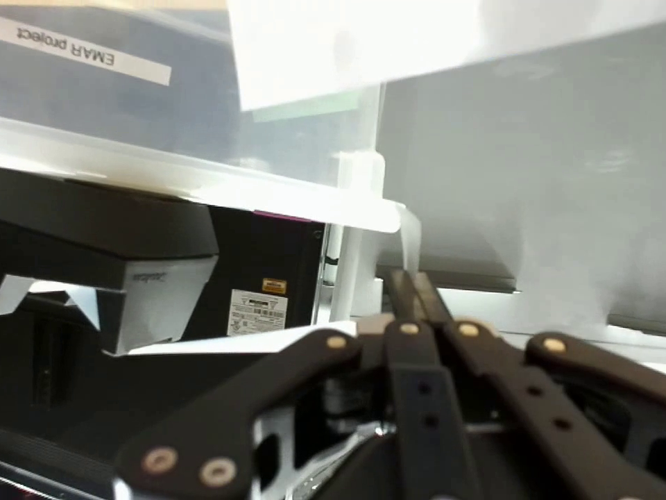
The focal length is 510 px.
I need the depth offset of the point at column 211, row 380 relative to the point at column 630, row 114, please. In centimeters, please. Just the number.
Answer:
-50.5
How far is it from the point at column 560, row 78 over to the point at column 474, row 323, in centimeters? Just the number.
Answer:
128.4
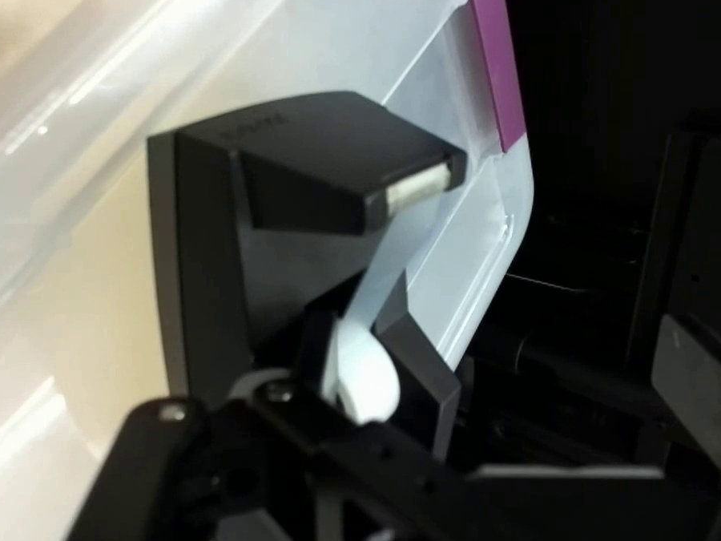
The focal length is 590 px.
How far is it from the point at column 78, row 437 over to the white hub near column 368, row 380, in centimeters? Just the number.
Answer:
8.1
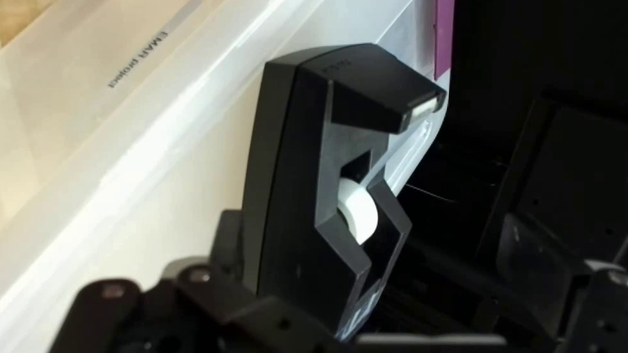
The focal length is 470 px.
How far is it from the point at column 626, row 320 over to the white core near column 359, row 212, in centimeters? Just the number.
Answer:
13.7
